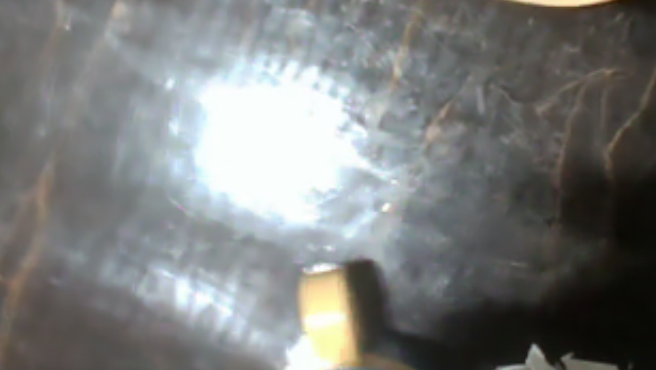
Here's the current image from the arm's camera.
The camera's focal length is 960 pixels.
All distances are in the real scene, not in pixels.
the point at [308, 261] ↔ the point at [291, 311] distance ... 2.3 cm
camera-to-point at [543, 24] distance ... 41.1 cm
the point at [592, 285] depth value ... 41.1 cm
the point at [291, 311] camera distance ... 42.1 cm
camera range to the point at [381, 217] ... 41.7 cm
the point at [338, 95] to the point at [543, 24] dist ... 9.3 cm
